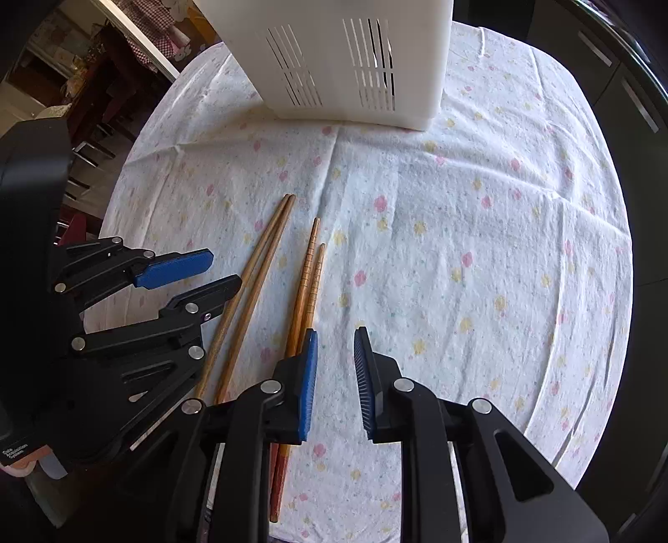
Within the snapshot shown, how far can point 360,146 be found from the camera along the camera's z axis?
0.170 metres

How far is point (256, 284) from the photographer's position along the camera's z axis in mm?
166

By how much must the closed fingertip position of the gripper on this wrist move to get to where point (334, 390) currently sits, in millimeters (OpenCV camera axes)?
(0, 34, 19)

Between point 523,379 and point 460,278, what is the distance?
0.082 metres

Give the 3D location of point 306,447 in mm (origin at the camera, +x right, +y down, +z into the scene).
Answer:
(-17, 115, 145)

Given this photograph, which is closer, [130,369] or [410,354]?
[130,369]

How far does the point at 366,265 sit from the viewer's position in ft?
0.513

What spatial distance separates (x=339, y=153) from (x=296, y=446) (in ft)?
0.684

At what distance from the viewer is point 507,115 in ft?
0.488

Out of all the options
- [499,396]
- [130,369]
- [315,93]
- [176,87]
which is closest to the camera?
[130,369]

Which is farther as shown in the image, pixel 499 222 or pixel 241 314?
pixel 241 314

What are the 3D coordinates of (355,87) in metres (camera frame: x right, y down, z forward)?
(0.016, -0.122, 0.135)

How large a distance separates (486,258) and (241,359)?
0.175 m

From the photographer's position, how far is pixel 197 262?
0.159m

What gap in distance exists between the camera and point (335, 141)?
0.573 feet

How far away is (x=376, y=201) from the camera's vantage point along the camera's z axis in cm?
16.2

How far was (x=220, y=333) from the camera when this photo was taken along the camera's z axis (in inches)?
6.56

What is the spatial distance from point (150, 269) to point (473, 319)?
0.195 meters

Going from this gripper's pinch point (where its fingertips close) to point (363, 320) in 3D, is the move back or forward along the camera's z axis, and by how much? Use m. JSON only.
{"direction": "forward", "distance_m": 0.022}

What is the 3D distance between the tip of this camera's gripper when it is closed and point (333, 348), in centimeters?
2.4

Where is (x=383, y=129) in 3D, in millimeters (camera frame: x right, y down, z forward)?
(39, -110, 169)

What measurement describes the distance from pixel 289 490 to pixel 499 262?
8.57 inches

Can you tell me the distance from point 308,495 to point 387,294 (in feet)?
0.521

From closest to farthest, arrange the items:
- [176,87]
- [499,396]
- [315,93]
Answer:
[499,396] < [315,93] < [176,87]

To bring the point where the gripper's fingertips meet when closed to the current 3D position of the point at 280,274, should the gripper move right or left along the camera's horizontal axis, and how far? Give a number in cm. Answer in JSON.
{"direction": "left", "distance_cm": 3.5}

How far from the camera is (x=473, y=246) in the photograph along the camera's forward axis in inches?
5.65

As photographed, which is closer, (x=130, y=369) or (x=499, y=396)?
(x=130, y=369)
